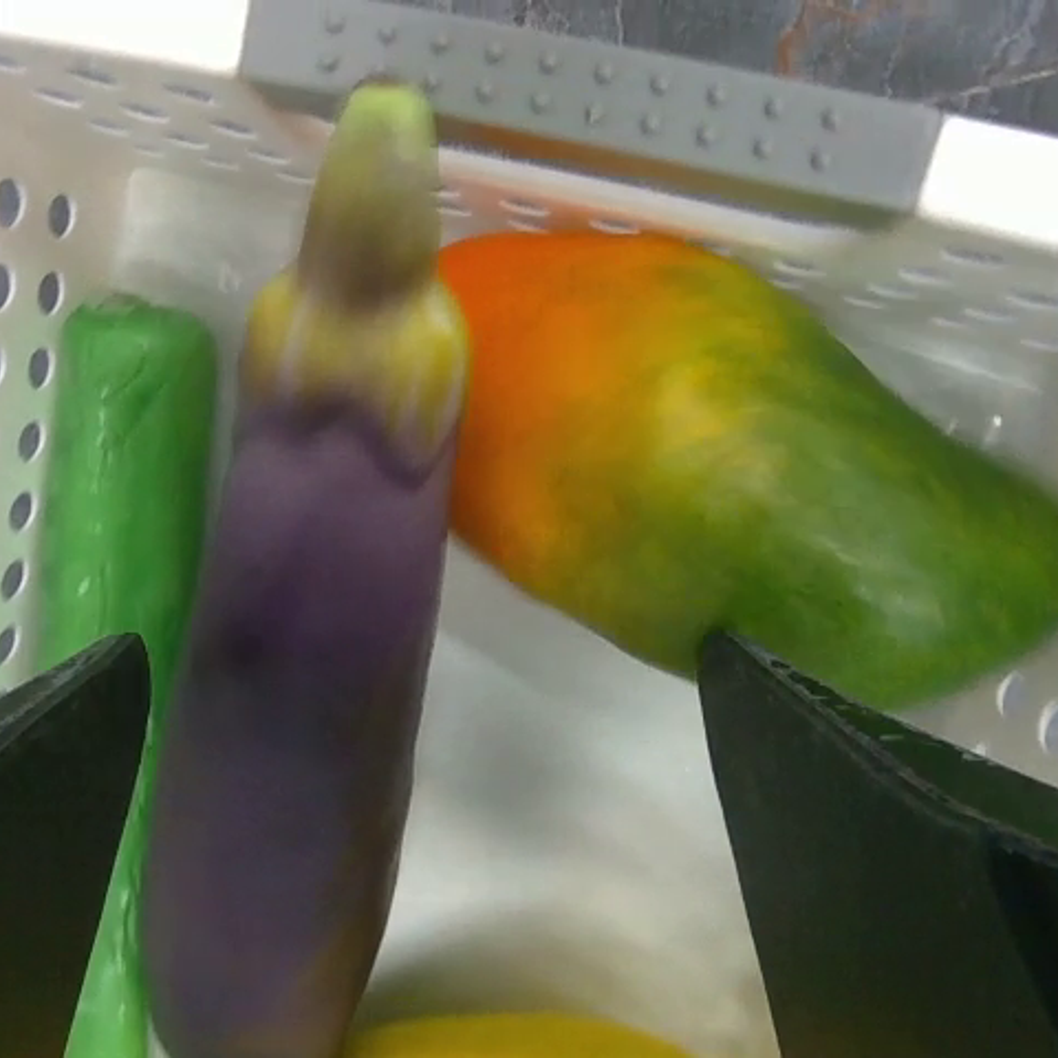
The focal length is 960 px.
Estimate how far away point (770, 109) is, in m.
0.104
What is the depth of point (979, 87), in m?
0.172
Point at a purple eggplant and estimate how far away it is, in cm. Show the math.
Position in the image: (294, 715)
Edge pixels: (204, 558), (440, 593)
Size in the image = √((440 - 204)² + (593 - 558)²) = 239 px
Real size ≈ 3.3 cm
Depth = focal length × real size / size in the image = 960 × 3.3 / 239 = 13.3 cm
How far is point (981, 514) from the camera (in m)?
0.136
